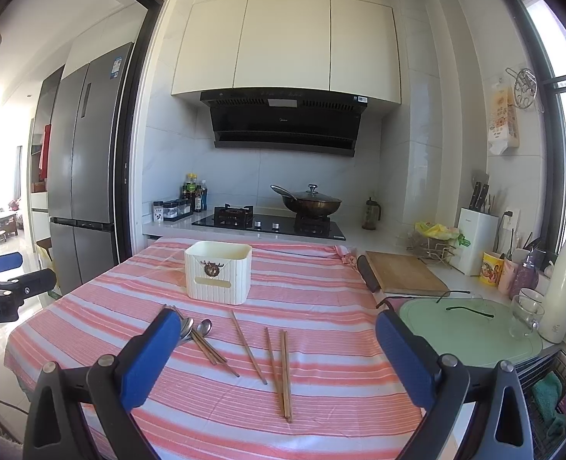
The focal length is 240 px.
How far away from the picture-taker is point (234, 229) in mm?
1085

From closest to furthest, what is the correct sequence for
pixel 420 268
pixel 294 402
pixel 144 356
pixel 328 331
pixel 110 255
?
pixel 144 356
pixel 294 402
pixel 328 331
pixel 420 268
pixel 110 255

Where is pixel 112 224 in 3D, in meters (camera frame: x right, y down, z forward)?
(-0.886, -0.040, 1.000)

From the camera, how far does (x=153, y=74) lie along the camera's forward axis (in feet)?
2.837

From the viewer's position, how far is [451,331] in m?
0.358

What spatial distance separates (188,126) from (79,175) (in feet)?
2.522

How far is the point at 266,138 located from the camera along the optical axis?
1359mm

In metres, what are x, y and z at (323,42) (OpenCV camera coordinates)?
(0.219, -1.002, 0.954)

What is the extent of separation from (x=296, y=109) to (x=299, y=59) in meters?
0.306

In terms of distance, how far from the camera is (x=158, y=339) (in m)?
0.082

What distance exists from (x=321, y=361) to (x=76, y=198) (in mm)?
1510

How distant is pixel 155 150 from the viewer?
1074mm

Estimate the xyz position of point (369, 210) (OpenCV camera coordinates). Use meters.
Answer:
(0.523, -0.118, 1.363)

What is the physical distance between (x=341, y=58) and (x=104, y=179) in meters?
1.378

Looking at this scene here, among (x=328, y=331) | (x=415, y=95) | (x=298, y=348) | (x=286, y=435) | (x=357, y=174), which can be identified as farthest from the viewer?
(x=357, y=174)

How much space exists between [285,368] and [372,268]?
0.463 meters

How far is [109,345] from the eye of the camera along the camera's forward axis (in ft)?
1.090

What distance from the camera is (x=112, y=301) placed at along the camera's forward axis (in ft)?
1.573

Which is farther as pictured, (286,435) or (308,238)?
(308,238)

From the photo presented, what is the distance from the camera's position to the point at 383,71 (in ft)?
3.146

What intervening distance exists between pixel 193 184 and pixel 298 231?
0.768 m

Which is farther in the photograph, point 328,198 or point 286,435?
point 328,198
